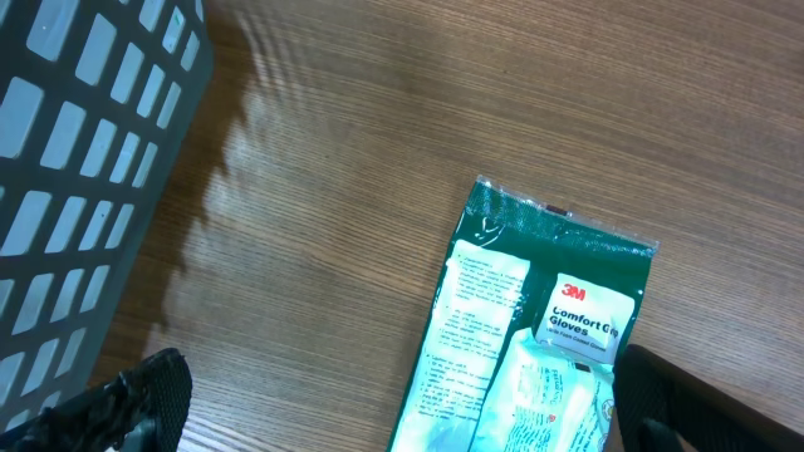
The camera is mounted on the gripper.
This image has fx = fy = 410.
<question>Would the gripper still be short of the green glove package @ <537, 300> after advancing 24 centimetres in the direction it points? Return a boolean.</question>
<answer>false</answer>
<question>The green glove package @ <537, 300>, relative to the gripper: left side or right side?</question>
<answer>For the green glove package @ <537, 300>, it's right.</answer>
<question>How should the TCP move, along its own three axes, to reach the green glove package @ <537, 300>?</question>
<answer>It's 8.9 centimetres to the right, 9.1 centimetres down and 15.1 centimetres forward in the gripper's frame.</answer>
